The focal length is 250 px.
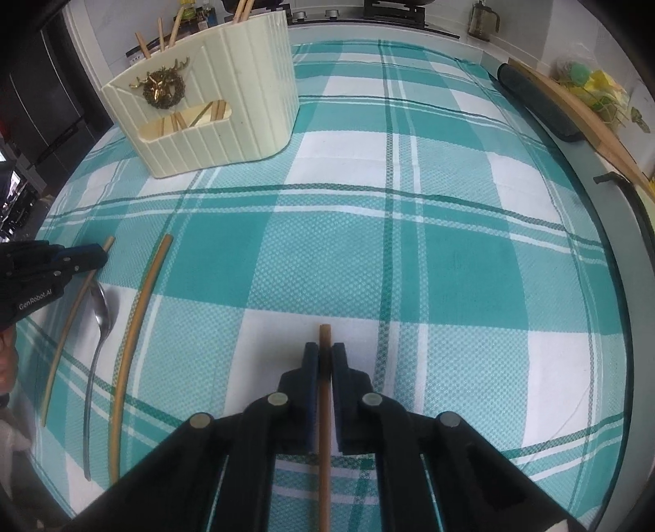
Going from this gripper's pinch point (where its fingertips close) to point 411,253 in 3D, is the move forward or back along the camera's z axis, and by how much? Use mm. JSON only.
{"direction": "forward", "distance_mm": 19}

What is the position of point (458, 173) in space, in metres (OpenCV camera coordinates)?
(0.113, -0.092, 0.175)

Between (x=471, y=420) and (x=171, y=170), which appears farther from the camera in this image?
(x=171, y=170)

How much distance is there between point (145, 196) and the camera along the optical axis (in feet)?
0.65

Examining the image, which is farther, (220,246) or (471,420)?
(220,246)

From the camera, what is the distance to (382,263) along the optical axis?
146 mm

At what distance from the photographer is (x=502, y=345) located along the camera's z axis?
0.389ft

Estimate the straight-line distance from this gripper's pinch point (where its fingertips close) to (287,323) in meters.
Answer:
0.03

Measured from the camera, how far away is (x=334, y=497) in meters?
0.10

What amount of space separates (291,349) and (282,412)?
0.206 ft

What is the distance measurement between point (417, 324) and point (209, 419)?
11.1 cm

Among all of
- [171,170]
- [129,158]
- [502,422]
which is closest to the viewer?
[502,422]

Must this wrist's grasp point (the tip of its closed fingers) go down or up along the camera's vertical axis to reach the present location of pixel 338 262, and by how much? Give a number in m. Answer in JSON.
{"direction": "up", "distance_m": 0.049}

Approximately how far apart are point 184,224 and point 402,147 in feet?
0.64

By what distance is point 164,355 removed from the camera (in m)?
0.13

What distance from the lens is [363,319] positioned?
0.440ft

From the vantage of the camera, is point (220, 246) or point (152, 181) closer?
point (220, 246)

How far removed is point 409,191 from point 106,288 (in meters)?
0.26

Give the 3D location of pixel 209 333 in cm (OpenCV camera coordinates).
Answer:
(-6.7, 3.0, 13.7)

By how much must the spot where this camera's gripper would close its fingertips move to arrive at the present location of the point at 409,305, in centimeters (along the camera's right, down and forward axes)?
(4.7, -2.4, 0.6)

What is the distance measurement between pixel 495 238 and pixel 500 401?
110 mm

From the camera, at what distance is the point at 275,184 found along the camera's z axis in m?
0.18

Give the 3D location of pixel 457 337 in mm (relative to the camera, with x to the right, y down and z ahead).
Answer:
(75, 31, 125)

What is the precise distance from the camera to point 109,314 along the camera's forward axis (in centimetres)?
14.5

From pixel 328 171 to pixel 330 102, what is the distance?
0.430ft

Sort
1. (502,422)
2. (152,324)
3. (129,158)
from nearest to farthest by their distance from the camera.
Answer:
(502,422), (152,324), (129,158)

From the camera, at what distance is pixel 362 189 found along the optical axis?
6.76 inches
